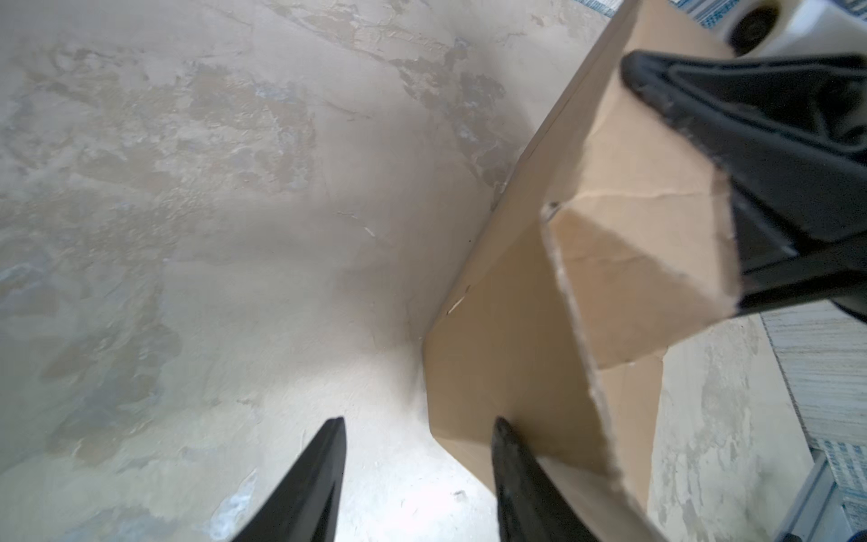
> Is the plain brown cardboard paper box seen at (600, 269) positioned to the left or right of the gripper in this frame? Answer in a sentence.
To bring the tool in line with the plain brown cardboard paper box seen at (600, 269), nudge it right.
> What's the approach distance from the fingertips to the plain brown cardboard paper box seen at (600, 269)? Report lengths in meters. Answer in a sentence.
In the gripper's forward direction, the gap from the tips to the plain brown cardboard paper box seen at (600, 269) measures 0.006 meters.
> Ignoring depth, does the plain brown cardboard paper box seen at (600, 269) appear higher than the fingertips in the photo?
Yes.
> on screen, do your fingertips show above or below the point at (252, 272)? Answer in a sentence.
The fingertips appear below the point at (252, 272) in the frame.
